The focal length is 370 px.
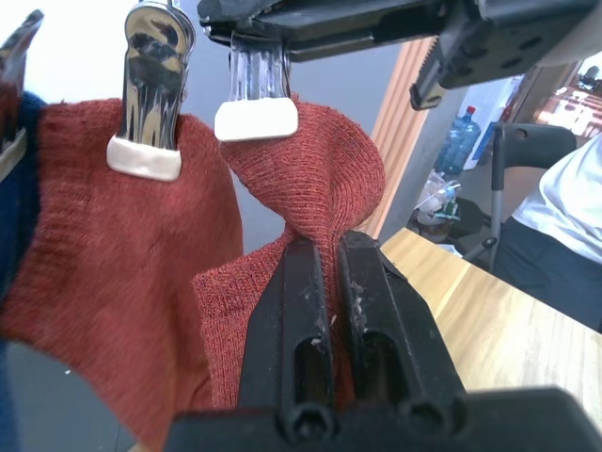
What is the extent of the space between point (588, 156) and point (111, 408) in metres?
1.019

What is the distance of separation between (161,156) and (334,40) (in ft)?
0.208

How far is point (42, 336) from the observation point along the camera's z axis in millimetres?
117

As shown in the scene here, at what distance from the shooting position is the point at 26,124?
10.8cm

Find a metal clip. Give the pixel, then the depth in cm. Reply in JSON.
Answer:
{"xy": [149, 89], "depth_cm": 10.5}

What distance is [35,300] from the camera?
117 mm

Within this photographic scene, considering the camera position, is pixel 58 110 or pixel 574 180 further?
pixel 574 180

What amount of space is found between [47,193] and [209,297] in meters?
0.063

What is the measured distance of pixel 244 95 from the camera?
0.329 ft

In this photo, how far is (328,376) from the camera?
0.199ft

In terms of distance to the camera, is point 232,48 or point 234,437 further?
point 232,48

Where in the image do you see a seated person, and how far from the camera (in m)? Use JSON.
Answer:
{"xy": [564, 217], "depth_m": 0.830}

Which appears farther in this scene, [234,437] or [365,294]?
[365,294]

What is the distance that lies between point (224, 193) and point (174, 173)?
19 millimetres

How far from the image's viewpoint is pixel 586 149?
843 millimetres

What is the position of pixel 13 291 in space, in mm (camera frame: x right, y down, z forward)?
(-91, 22, 116)

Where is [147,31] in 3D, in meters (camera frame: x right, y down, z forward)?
(-0.040, -0.050, 0.096)

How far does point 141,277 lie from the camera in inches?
4.74

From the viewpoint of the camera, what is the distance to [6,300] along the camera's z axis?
116 millimetres
